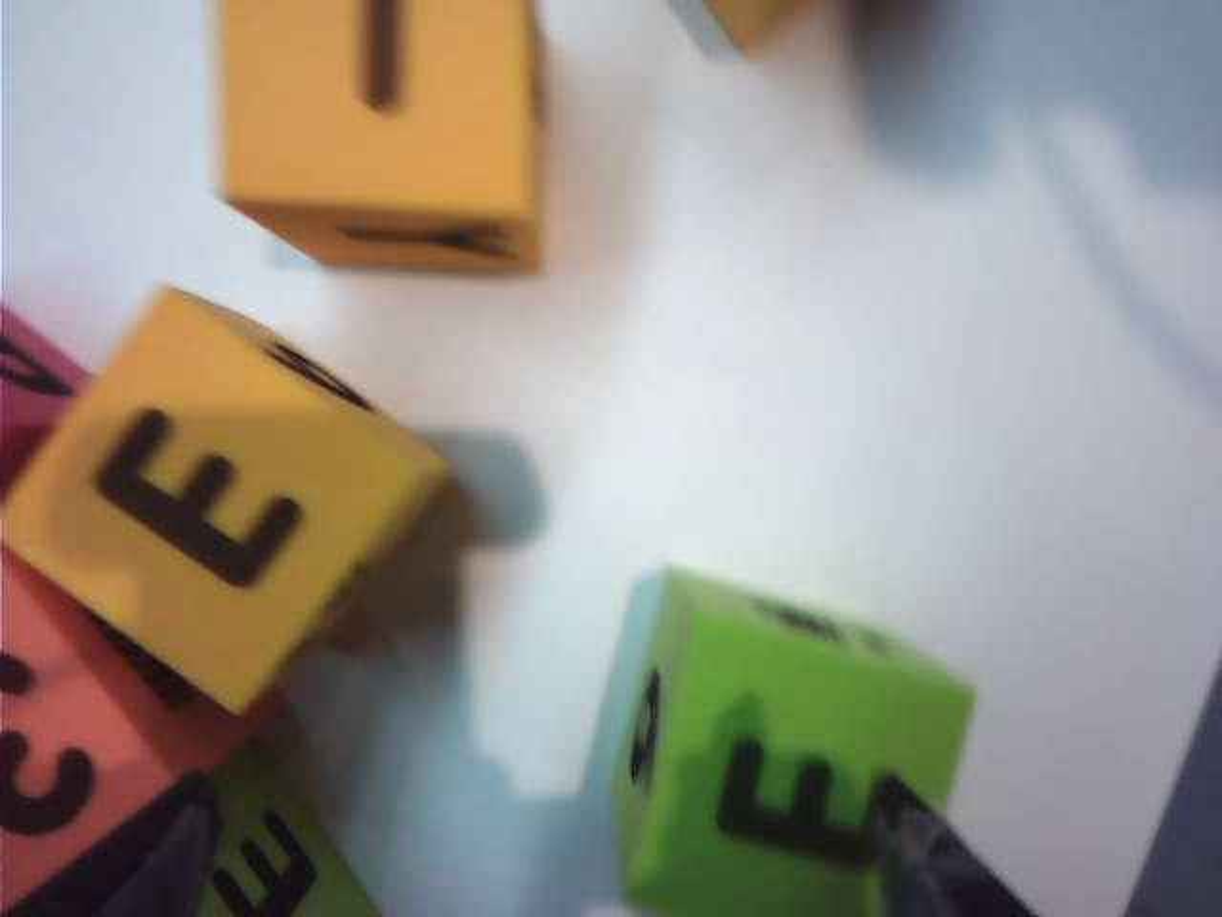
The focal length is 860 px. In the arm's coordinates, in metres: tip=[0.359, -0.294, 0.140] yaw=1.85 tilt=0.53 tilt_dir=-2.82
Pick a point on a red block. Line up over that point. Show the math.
Red block: pixel (104, 726)
Where the gripper would land: (593, 639)
Gap right in the picture ≈ -0.076 m
Gap up in the picture ≈ -0.006 m
Picture right, in the arm's axes = (cos(yaw), sin(yaw)) = (cos(1.85), sin(1.85)) = (-0.276, 0.961)
Picture up, in the arm's axes = (-sin(yaw), cos(yaw)) = (-0.961, -0.276)
Move = gap right × picture right + gap up × picture up = -0.076 × (-0.276, 0.961) + (-0.006) × (-0.961, -0.276) = (0.027, -0.071) m
Goal = tip + move = (0.359, -0.294) + (0.027, -0.071) = (0.386, -0.365) m
Length of the move = √(0.027² + (-0.071)²) = 0.076 m
Lined up to begin with (within 0.02 m)? 0.076 ≥ 0.02, so no
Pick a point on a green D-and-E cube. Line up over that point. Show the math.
Green D-and-E cube: pixel (774, 715)
Where the gripper would land: (593, 639)
Gap right in the picture ≈ 0.033 m
Gap up in the picture ≈ -0.003 m
Picture right, in the arm's axes = (cos(yaw), sin(yaw)) = (cos(1.85), sin(1.85)) = (-0.276, 0.961)
Picture up, in the arm's axes = (-sin(yaw), cos(yaw)) = (-0.961, -0.276)
Move = gap right × picture right + gap up × picture up = 0.033 × (-0.276, 0.961) + (-0.003) × (-0.961, -0.276) = (-0.006, 0.033) m
Goal = tip + move = (0.359, -0.294) + (-0.006, 0.033) = (0.353, -0.261) m
Length of the move = √((-0.006)² + 0.033²) = 0.034 m
Lined up to begin with (within 0.02 m)? 0.034 ≥ 0.02, so no
